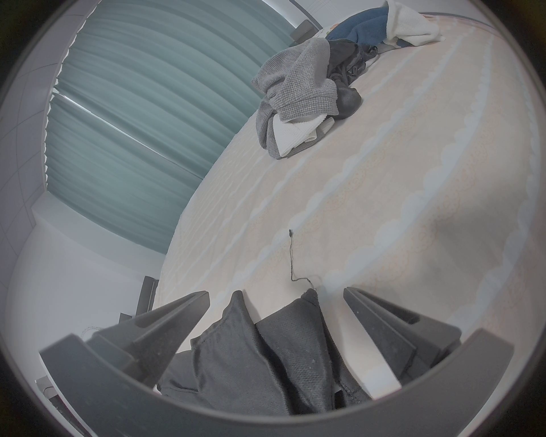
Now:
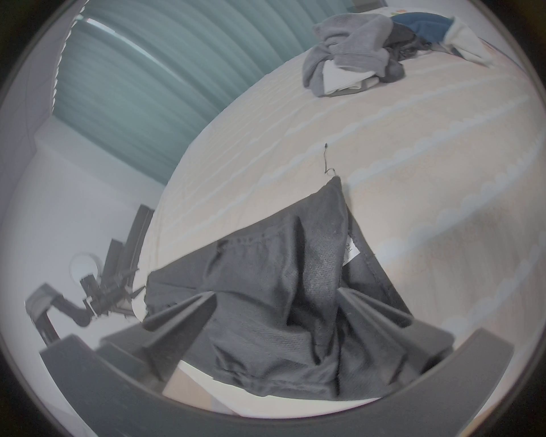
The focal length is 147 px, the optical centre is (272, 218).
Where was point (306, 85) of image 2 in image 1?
[264, 147]
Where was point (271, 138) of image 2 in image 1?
[239, 220]
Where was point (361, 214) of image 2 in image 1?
[341, 338]
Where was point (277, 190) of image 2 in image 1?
[250, 296]
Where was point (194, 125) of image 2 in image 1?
[182, 194]
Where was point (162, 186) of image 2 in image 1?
[163, 258]
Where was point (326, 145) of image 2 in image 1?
[290, 232]
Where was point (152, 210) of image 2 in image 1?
[156, 281]
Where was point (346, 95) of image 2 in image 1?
[303, 151]
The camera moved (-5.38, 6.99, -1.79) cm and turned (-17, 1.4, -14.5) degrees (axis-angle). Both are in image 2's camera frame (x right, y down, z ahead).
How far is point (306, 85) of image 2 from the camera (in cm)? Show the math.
In image 1: (264, 147)
Lens distortion: too large to triangulate
Estimated depth ≈ 28.1 cm
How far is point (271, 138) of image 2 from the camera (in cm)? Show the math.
In image 1: (239, 220)
Lens distortion: too large to triangulate
Estimated depth ≈ 27.2 cm
